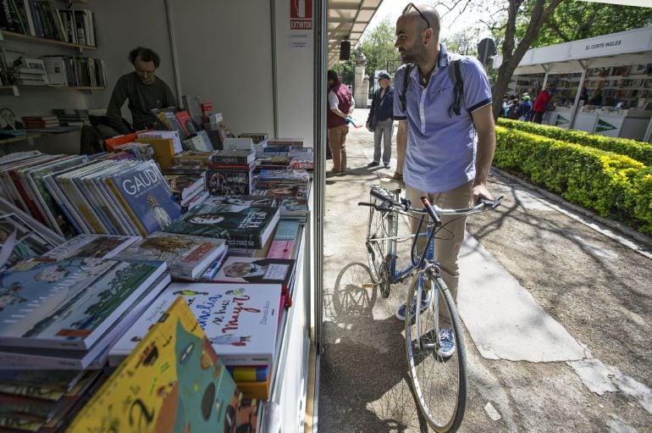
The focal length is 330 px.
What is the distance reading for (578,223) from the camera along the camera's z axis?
4.49 metres

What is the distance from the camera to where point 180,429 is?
1.66 ft

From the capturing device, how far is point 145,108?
307 cm

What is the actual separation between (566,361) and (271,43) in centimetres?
361

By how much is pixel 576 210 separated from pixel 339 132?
12.7 ft

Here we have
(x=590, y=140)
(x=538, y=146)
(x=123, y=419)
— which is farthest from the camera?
(x=590, y=140)

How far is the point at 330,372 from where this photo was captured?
7.24 ft

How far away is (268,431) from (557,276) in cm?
350

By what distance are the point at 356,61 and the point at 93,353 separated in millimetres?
22067

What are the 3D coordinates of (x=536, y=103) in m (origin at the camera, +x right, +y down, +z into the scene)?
(7.97, -4.27, 12.67)

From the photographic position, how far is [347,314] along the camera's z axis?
274 centimetres

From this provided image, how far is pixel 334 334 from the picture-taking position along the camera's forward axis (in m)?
2.54

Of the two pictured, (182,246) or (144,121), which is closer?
(182,246)

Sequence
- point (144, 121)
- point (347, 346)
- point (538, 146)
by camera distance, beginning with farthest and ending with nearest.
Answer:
point (538, 146), point (144, 121), point (347, 346)

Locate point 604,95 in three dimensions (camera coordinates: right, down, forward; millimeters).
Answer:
(10851, -4724, 13047)

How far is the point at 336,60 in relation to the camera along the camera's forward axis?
1178 inches

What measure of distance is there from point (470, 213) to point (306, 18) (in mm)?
2556

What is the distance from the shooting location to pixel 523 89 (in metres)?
18.7

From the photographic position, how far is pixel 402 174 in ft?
8.28

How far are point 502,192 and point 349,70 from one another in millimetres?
33131

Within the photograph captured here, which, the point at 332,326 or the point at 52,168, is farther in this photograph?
the point at 332,326

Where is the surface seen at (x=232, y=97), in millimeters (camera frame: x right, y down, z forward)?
(-985, -1256, 3520)

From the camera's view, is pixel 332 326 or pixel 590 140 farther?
pixel 590 140
